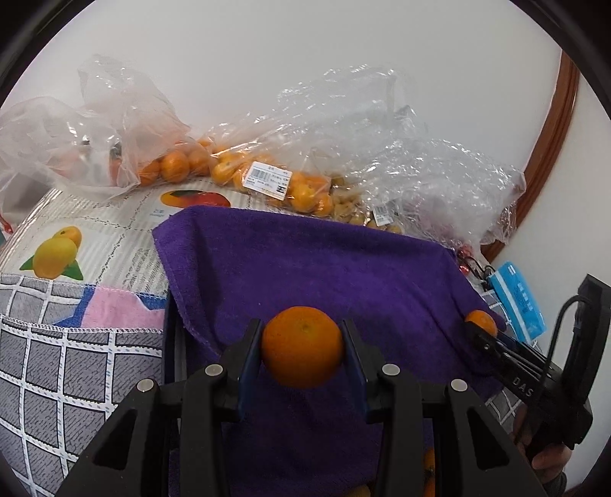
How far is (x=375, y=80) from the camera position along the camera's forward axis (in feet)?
0.664

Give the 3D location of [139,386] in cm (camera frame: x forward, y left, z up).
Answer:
(6.0, 5.7, -4.2)

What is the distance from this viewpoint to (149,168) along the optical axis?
0.722 feet

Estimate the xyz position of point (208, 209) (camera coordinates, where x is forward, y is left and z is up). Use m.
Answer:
(0.178, 0.076, 0.046)

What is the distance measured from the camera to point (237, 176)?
0.272m

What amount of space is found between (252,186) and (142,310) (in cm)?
19.3

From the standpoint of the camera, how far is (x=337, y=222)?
23.4 cm

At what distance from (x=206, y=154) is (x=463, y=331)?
14.54 inches

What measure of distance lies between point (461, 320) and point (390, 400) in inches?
9.83

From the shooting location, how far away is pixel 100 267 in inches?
5.57

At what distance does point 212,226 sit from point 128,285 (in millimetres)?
84

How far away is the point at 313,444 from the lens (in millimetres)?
111

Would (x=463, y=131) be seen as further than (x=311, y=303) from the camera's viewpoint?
Yes

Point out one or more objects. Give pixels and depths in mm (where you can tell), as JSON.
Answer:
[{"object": "fruit-print mat", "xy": [76, 245]}, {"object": "orange tangerine", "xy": [303, 347], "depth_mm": 95}, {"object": "purple towel", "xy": [325, 268], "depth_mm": 226}]

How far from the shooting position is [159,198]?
0.726ft

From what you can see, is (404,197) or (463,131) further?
(463,131)

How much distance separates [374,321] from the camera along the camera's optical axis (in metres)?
0.199

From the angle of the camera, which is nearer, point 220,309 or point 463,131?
point 220,309
